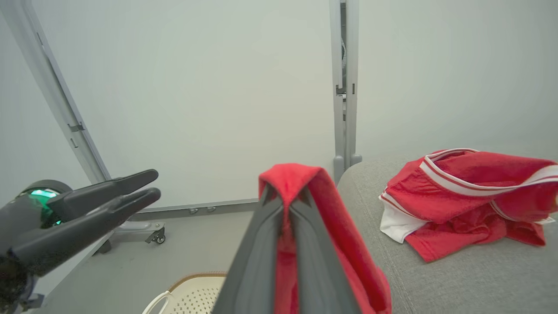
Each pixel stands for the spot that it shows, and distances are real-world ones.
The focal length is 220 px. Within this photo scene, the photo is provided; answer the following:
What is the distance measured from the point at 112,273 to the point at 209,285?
50.2 cm

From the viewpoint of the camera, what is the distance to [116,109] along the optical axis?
775mm

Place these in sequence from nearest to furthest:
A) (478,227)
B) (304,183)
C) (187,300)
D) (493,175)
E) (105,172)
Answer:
(304,183), (493,175), (478,227), (187,300), (105,172)

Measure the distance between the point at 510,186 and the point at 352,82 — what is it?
0.567 m

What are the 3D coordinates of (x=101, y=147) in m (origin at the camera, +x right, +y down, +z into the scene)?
(-0.714, -0.041, 0.840)

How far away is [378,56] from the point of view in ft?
2.205

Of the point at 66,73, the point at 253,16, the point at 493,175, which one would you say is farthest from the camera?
the point at 66,73

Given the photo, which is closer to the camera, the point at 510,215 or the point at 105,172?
the point at 510,215

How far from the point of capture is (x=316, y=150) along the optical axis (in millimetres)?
814

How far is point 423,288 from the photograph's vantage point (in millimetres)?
244

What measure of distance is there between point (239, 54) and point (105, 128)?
1.966 feet

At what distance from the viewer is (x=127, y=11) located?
2.106ft

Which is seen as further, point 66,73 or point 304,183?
point 66,73

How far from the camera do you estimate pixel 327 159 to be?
0.828 m

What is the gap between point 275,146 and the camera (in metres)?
0.815

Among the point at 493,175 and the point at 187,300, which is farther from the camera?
the point at 187,300

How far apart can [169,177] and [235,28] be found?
62.8 cm

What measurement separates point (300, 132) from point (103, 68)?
72.7 centimetres

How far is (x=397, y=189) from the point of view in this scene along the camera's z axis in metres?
0.303

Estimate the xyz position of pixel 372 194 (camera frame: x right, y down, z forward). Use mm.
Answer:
(183, 73, 415)

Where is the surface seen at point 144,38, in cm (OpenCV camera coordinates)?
(-43.8, -38.7, 67.5)

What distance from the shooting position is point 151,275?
71.9cm

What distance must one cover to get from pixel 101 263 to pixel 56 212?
2.943 ft
